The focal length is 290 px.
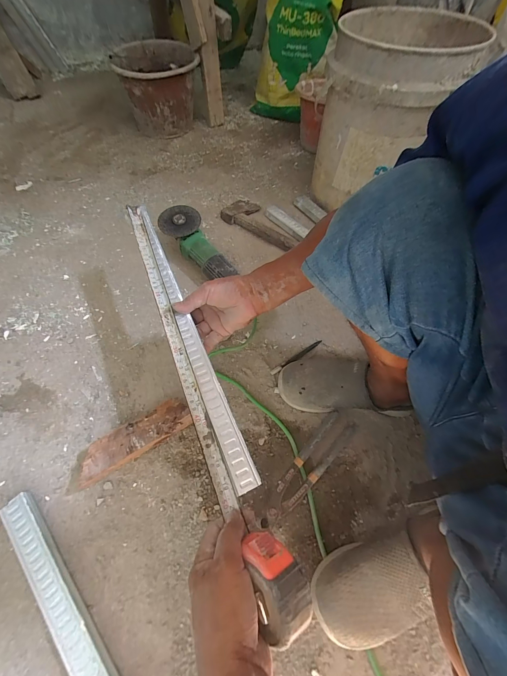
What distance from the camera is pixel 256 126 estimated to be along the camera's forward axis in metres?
1.05

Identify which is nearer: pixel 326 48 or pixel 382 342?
pixel 382 342

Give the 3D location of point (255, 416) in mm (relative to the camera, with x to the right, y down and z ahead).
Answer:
(1, 139, 523)

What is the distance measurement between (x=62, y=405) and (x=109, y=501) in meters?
0.18

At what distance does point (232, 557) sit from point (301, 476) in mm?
237

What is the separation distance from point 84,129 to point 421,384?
1275 millimetres

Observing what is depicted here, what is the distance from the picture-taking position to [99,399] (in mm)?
500

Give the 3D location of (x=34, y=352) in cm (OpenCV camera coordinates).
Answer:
(-42.4, 2.8, 52.9)

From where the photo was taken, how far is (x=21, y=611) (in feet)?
1.20

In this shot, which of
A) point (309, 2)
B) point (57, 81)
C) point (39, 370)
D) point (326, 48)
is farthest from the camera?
point (57, 81)

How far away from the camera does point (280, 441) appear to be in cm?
50.8

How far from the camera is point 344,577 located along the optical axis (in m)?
0.39

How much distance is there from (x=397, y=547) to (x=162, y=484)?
1.105 feet

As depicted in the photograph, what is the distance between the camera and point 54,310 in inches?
23.01

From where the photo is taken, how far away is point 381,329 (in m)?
0.31

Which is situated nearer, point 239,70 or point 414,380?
point 414,380

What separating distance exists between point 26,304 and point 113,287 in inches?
6.97

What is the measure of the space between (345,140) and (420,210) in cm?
55.9

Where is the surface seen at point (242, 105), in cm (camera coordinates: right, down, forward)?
(-4.8, -96.1, 112.6)

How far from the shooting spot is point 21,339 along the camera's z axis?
1.764 feet

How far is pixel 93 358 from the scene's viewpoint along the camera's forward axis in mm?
537

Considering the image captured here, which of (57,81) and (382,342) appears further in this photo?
(57,81)

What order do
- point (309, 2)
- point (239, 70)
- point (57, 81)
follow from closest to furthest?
1. point (309, 2)
2. point (57, 81)
3. point (239, 70)
